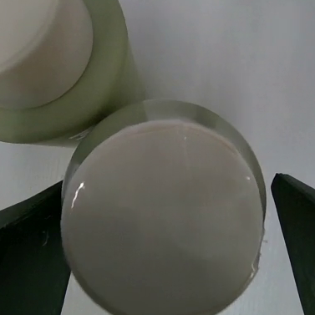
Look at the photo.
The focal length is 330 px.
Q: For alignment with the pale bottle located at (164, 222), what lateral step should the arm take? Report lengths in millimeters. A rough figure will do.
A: 3 mm left
